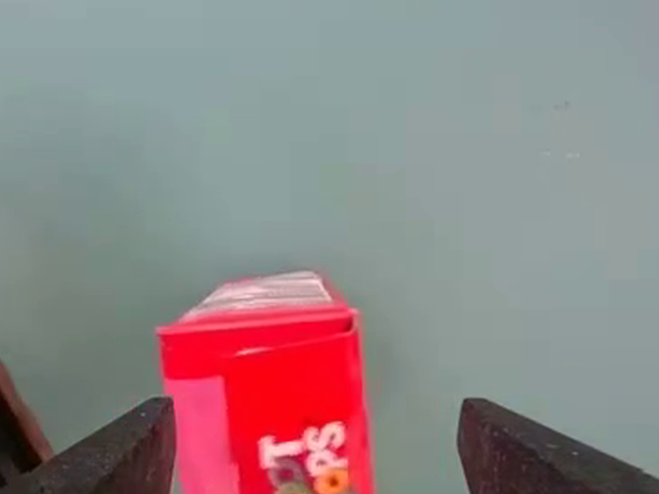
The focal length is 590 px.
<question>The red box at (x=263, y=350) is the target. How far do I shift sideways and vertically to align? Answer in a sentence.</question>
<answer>Lining up the fingers on the red box means moving them 1.1 cm to the left and 1.0 cm up.</answer>
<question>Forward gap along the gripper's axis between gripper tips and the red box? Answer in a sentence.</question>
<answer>Measured along the approach axis, the fingertips are short of the red box by 1.1 cm.</answer>
